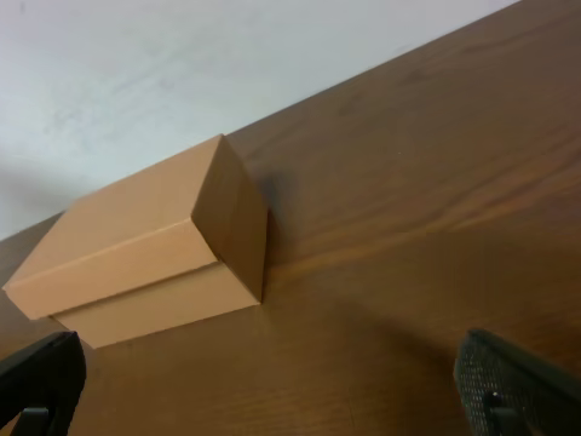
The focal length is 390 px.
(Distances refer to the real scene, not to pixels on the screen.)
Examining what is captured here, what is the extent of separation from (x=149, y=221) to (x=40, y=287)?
0.114 metres

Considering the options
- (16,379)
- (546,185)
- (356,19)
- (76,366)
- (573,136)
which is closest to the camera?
(16,379)

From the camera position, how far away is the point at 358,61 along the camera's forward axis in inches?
22.20

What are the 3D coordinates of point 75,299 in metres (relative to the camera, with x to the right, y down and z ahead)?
(-0.177, 0.067, 0.313)

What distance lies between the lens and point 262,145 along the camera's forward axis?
0.543 metres

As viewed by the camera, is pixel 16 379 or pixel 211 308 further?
pixel 211 308

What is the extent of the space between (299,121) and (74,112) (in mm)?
366

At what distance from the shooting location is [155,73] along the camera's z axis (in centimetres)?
56.9

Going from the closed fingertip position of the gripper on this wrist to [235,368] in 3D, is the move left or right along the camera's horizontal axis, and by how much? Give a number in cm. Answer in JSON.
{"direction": "left", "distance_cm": 3.5}

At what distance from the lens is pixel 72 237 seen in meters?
0.329

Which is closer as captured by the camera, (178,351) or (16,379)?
(16,379)

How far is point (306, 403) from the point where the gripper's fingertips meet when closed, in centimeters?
17.5

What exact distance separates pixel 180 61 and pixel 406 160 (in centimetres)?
36.6

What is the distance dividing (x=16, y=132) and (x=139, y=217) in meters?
0.496

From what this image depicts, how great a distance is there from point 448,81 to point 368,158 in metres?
0.138

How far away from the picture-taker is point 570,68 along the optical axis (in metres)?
0.372

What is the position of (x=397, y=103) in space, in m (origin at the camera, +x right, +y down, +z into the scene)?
(0.124, -0.133, 0.464)

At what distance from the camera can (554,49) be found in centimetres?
40.5

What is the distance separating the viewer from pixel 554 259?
24.7 cm

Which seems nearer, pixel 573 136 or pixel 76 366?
pixel 76 366

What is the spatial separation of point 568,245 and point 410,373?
12.6cm

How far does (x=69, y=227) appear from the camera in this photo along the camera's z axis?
35.4cm

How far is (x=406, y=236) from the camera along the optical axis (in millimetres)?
313

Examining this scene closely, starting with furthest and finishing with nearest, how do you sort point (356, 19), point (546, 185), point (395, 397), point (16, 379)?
point (356, 19) → point (546, 185) → point (395, 397) → point (16, 379)

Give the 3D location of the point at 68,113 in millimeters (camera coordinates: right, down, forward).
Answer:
(-358, -169, 609)

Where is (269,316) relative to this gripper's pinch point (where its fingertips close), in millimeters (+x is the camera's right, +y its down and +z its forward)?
(-11, 44, 219)

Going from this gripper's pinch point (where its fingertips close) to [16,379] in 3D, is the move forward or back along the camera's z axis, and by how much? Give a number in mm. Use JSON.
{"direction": "back", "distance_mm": 25}
